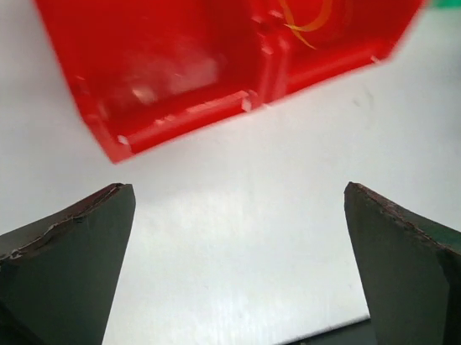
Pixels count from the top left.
the red plastic tray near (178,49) z-depth: 10.9 inches
the red plastic tray lateral displacement from the fingertips: 1.8 inches left
